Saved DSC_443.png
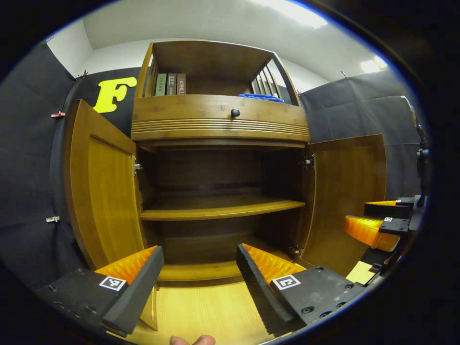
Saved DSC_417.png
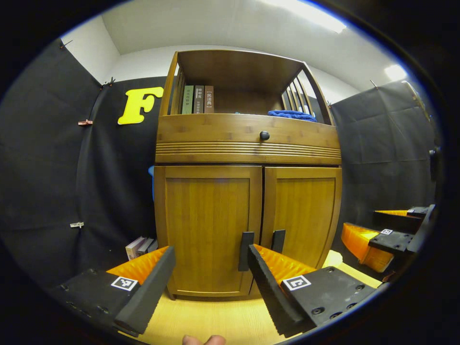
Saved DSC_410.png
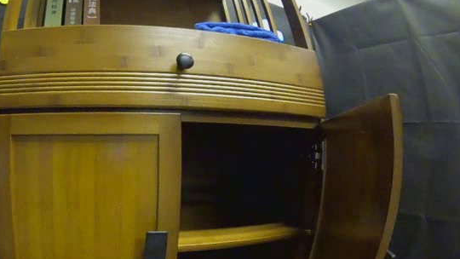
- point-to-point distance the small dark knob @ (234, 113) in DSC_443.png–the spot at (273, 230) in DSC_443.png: 24.1 inches
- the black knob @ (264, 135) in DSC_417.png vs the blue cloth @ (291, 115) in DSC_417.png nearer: the black knob
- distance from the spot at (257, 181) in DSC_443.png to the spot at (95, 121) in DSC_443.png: 30.6 inches
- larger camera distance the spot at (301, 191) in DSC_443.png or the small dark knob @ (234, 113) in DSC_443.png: the spot at (301, 191) in DSC_443.png
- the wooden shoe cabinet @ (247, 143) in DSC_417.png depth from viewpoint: 15.1 inches
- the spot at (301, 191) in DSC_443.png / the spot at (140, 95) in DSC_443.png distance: 25.3 inches
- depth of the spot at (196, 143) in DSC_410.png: 29.9 inches
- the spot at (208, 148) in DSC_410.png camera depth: 30.5 inches
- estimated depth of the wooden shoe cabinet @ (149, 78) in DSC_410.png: 14.7 inches
